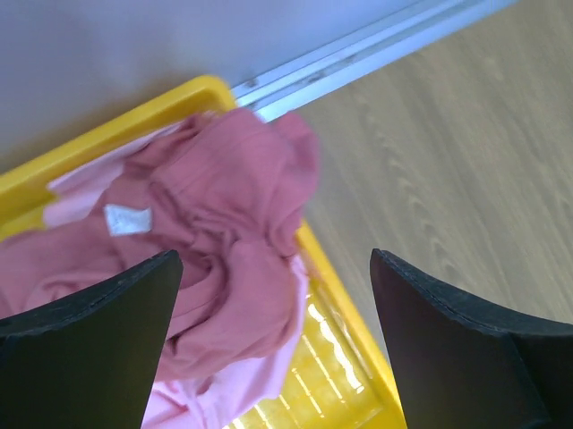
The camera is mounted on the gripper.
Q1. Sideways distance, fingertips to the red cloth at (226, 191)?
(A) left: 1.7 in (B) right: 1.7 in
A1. A

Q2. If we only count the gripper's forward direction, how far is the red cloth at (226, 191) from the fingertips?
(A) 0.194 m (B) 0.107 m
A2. B

